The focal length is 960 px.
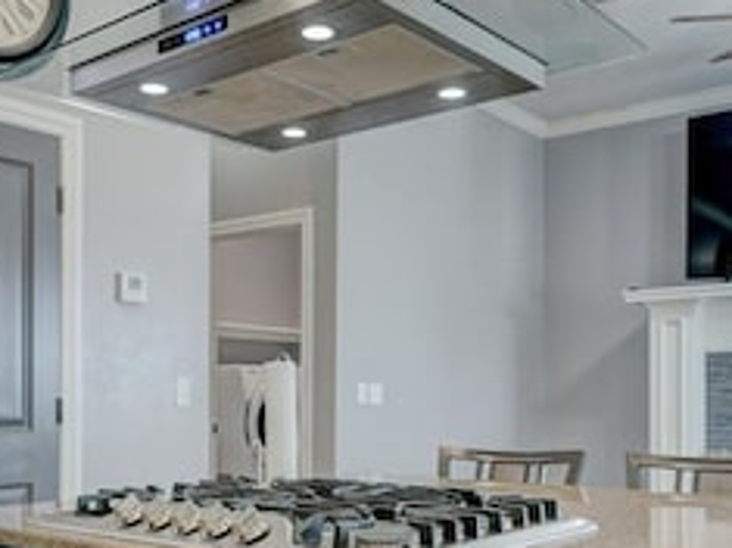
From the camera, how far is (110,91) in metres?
1.90

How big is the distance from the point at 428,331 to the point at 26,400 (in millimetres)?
2687

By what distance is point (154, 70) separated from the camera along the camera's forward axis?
1.79m

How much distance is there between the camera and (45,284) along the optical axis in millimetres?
3200

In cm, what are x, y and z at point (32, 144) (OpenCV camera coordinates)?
(-110, -41, 323)

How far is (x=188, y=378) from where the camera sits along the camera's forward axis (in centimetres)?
368

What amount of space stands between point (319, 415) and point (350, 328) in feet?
1.50

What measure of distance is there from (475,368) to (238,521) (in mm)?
4533

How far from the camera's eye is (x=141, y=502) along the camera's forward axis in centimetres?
152

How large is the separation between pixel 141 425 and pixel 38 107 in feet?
3.77

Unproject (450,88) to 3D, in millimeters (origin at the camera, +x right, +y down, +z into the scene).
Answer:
(155, -338, 1906)

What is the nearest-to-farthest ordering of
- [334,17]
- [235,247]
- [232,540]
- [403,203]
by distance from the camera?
[232,540]
[334,17]
[403,203]
[235,247]

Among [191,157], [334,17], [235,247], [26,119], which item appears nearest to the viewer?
[334,17]

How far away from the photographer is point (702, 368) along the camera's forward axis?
5636 millimetres

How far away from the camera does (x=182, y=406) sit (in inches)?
144

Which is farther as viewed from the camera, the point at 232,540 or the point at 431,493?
the point at 431,493

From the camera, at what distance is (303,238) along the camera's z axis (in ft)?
16.1

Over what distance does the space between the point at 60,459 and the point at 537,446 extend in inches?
151

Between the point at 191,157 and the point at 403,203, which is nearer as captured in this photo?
the point at 191,157

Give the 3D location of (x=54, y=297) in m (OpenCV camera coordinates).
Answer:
(-1.05, 0.09, 3.22)

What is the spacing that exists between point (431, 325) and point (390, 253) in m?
0.53

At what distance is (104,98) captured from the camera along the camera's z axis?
76.1 inches
